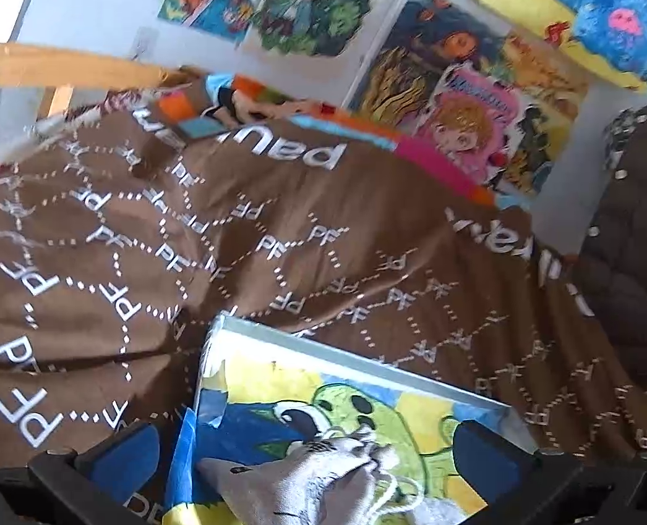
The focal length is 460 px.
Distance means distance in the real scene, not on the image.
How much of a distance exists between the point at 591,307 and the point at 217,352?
726mm

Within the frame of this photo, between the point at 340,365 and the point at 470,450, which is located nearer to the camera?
the point at 470,450

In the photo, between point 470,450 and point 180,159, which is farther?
point 180,159

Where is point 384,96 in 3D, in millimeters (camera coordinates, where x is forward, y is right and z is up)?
(1065, 148, 405)

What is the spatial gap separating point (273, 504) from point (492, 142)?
41.00 inches

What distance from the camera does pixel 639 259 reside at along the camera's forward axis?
73.8 cm

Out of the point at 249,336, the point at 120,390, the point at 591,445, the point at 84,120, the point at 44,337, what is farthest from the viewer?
the point at 84,120

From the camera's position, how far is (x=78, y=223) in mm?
352

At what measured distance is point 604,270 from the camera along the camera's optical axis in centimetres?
78.9

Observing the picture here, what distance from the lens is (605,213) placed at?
82.1cm

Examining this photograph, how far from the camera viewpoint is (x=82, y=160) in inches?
18.26

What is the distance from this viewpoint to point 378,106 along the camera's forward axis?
1.07 meters

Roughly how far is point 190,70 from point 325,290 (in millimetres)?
710

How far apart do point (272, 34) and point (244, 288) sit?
0.82 m

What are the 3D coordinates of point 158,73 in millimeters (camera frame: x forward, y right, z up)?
(848, -329, 395)

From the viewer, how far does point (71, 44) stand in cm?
106.6

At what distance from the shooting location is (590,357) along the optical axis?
55.7 cm

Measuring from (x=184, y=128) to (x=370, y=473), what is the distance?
0.66m

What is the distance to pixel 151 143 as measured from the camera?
2.048 feet

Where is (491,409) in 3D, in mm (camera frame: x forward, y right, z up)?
(483, 193, -164)

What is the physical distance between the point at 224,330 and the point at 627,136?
3.054ft

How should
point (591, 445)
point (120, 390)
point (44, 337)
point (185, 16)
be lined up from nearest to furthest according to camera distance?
1. point (44, 337)
2. point (120, 390)
3. point (591, 445)
4. point (185, 16)
